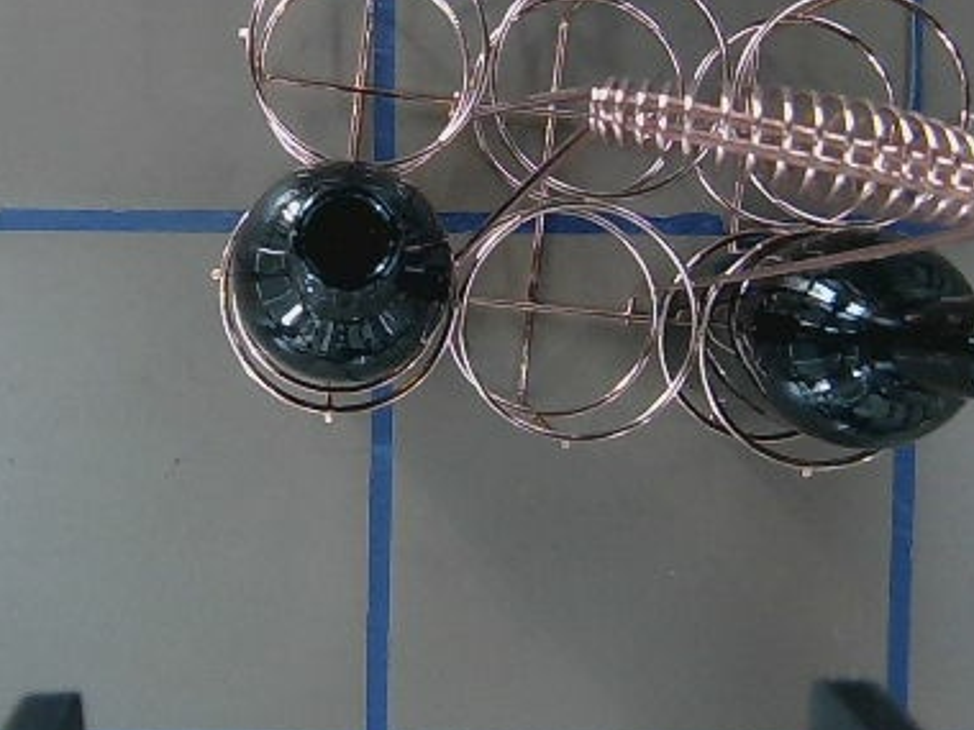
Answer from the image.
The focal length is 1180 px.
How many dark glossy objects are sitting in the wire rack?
Two
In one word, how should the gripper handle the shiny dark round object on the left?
Gently
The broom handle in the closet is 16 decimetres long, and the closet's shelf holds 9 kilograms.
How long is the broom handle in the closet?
The broom handle is 16 decimetres long.
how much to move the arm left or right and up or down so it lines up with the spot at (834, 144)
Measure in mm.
Right by 76 mm, then up by 77 mm
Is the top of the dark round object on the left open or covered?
Open
